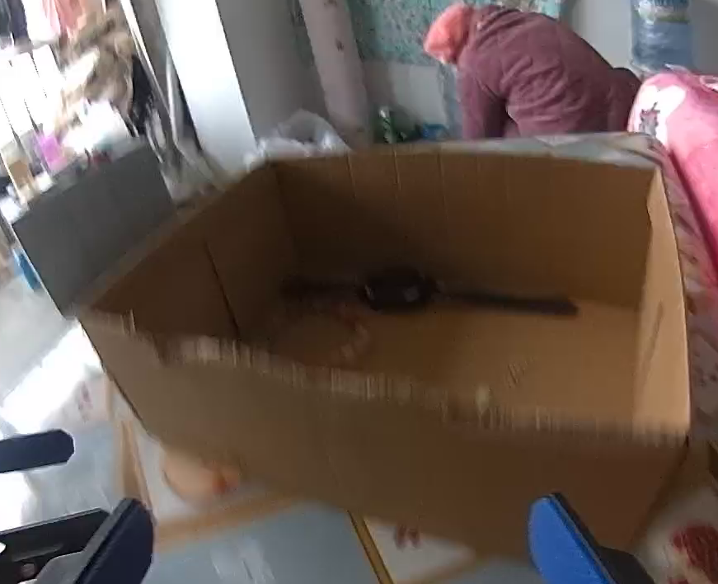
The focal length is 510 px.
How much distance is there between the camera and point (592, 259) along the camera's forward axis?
0.317 metres

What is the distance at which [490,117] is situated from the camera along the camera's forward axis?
1349 millimetres

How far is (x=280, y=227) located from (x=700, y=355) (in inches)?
12.97

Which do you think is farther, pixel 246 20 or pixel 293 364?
pixel 246 20

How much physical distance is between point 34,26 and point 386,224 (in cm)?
250.2

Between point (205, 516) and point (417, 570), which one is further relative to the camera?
point (205, 516)

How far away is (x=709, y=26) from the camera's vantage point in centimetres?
143.8

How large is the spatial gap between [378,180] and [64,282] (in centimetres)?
151.9

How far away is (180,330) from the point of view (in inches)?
12.55

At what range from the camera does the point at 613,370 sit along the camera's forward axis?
277mm

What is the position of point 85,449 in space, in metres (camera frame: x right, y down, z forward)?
(-0.196, 0.107, 0.310)

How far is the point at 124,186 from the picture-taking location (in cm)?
155.7

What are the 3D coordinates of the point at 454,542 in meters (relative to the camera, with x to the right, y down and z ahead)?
(0.044, 0.110, 0.203)

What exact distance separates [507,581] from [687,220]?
39.3 cm

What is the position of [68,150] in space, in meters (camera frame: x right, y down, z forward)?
(-1.023, -0.544, 1.552)

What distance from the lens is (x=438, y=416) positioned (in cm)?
15.1

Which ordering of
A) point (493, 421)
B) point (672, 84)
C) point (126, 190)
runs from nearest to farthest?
point (493, 421), point (672, 84), point (126, 190)

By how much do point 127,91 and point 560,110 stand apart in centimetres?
164.1

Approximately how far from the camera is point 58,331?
146.7 cm

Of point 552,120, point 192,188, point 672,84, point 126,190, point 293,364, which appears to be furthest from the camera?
point 192,188

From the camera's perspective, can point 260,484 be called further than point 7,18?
No

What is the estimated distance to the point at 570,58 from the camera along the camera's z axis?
113.3 centimetres

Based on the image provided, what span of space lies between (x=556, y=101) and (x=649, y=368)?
3.730ft
